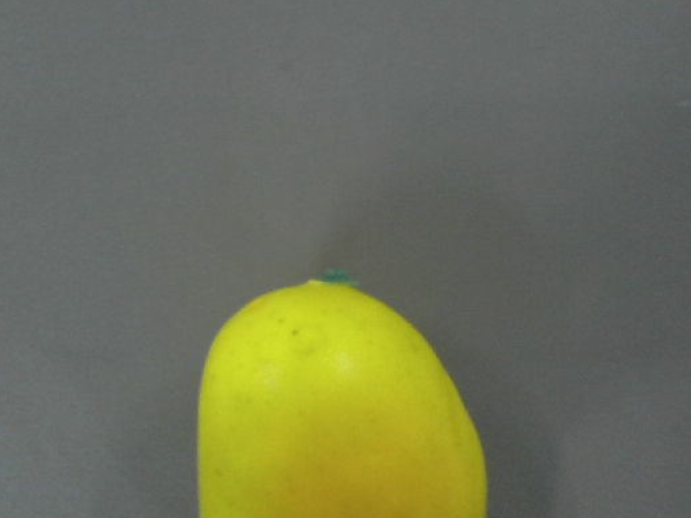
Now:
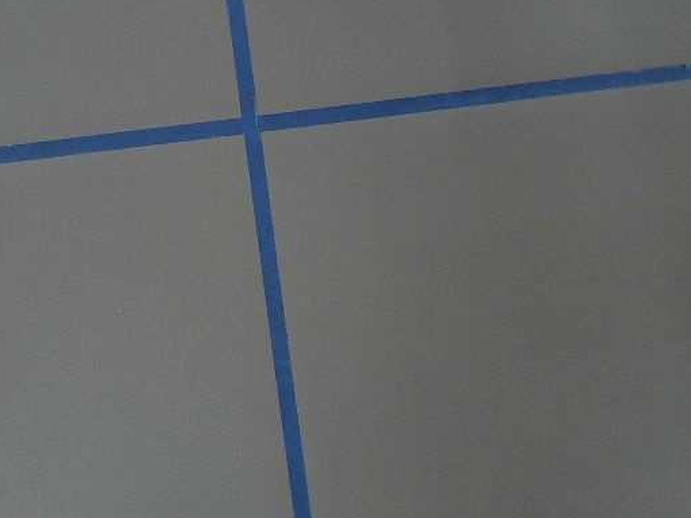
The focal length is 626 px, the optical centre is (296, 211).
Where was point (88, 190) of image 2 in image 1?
out of view
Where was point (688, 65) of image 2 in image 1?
out of view
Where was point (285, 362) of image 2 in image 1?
out of view
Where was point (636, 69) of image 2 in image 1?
out of view
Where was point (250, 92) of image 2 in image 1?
out of view
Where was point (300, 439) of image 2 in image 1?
out of view
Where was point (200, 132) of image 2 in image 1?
out of view
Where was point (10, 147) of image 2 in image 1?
out of view
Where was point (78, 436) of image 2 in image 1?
out of view
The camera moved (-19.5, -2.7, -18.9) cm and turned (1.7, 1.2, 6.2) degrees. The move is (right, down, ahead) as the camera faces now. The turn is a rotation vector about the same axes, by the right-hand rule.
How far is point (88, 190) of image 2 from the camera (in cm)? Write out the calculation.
Same point in image 1: out of view, so can't triangulate
Depth: about 36.0 cm
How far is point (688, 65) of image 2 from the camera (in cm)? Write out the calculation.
Same point in image 1: out of view, so can't triangulate
Depth: about 37.9 cm
